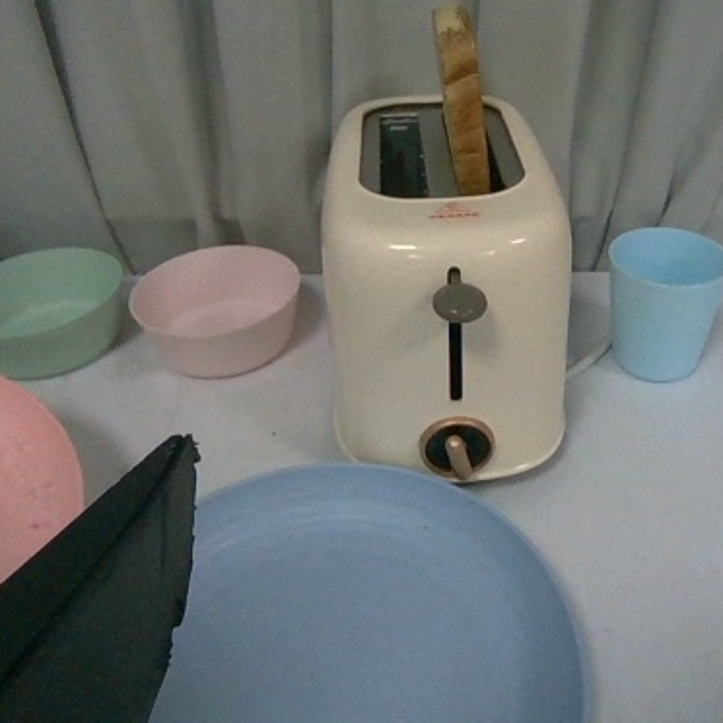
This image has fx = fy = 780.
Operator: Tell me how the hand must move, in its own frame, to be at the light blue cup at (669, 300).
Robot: 0.143 m to the right, 0.183 m down, 0.320 m forward.
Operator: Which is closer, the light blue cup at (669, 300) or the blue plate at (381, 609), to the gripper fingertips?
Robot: The blue plate.
